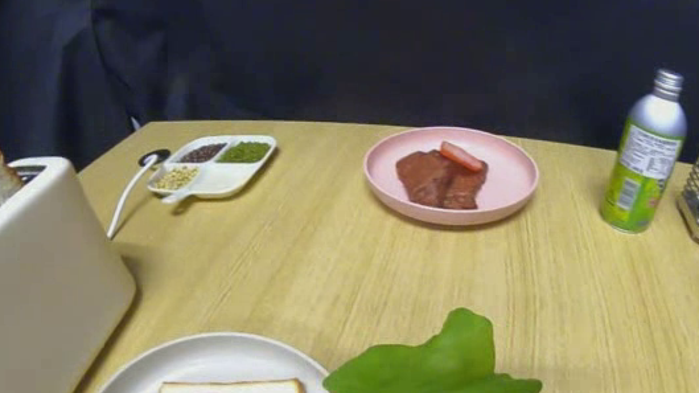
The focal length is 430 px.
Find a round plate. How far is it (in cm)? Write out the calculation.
Location: (514, 174)
Endpoints: (366, 176), (538, 176)
Size in the image = 538 − 366 = 172 px
Physical size ≈ 20.6 cm
Distance = focal length × physical size / size in the image = 430 × 20.6 / 172 = 51.5 cm
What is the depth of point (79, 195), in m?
0.258
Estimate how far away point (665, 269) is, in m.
0.400
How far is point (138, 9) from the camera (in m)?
0.691
